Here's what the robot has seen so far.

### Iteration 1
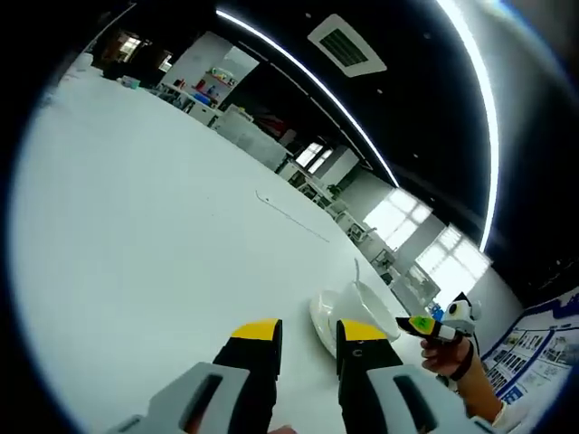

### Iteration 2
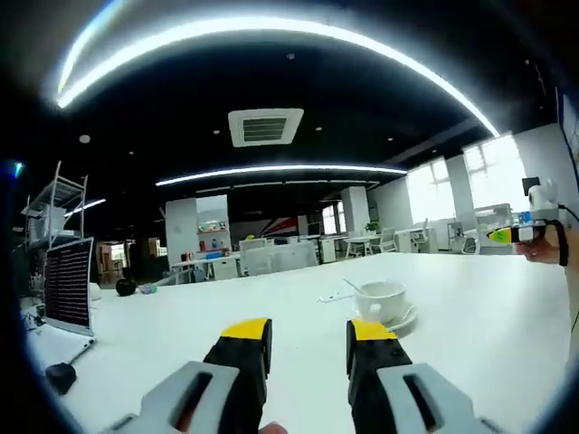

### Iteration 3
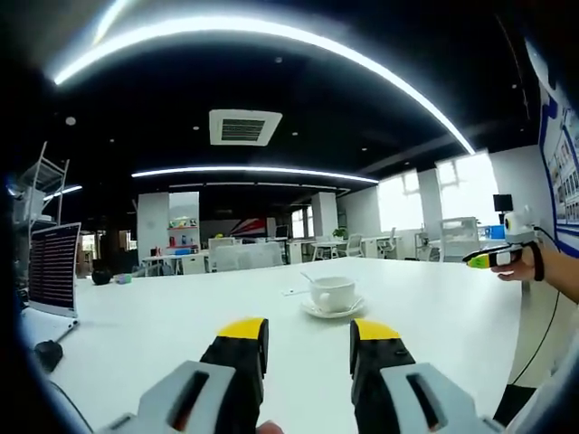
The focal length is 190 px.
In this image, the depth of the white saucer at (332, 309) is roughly 1.2 ft.
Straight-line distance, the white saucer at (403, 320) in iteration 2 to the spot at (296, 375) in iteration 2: 0.7 ft.
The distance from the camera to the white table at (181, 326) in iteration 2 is 1.2 ft.
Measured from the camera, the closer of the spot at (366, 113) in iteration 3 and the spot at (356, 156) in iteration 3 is the spot at (366, 113) in iteration 3.
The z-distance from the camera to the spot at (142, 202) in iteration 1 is 0.5 ft.
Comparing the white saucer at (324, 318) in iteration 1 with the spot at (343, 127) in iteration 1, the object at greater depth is the spot at (343, 127) in iteration 1.
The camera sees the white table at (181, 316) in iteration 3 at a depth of 1.2 ft.
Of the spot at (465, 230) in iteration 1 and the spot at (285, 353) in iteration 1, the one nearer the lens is the spot at (285, 353) in iteration 1.
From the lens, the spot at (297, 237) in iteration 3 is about 19.5 ft away.
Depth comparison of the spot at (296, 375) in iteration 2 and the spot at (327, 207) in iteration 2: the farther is the spot at (327, 207) in iteration 2.
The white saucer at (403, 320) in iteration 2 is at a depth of 0.9 ft.
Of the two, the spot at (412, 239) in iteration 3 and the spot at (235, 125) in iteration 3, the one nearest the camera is the spot at (235, 125) in iteration 3.
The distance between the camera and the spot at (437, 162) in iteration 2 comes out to 13.0 ft.
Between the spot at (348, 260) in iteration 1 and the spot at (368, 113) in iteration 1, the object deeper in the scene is the spot at (368, 113) in iteration 1.
